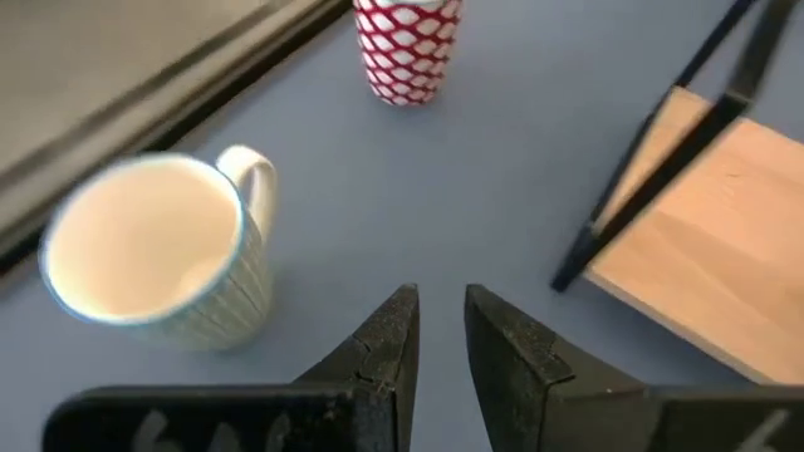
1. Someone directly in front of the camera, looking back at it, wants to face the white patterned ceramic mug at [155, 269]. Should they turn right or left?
right
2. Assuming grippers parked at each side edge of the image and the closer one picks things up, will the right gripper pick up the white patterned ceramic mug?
no
